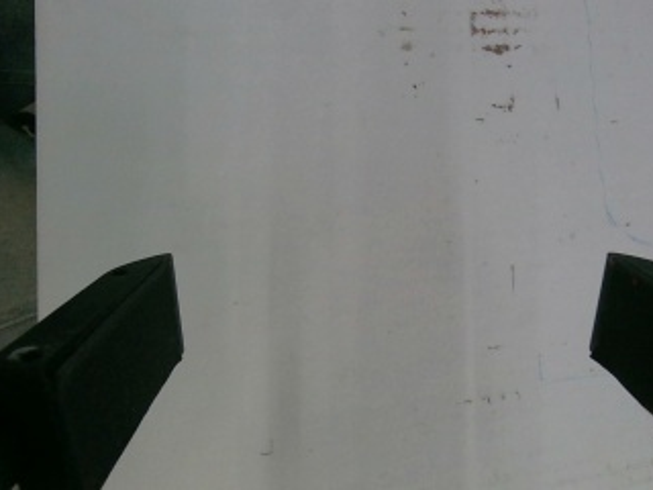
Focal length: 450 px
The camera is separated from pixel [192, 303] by 21.8 cm.
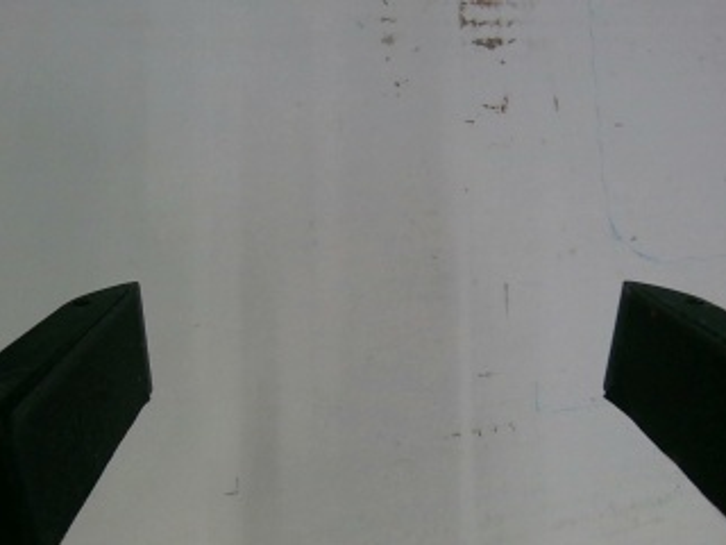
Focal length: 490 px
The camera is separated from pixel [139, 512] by 20.2 cm.
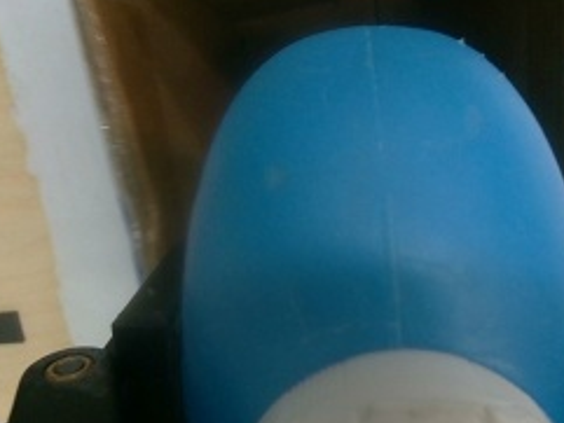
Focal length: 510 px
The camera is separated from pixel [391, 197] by 6.7 cm.
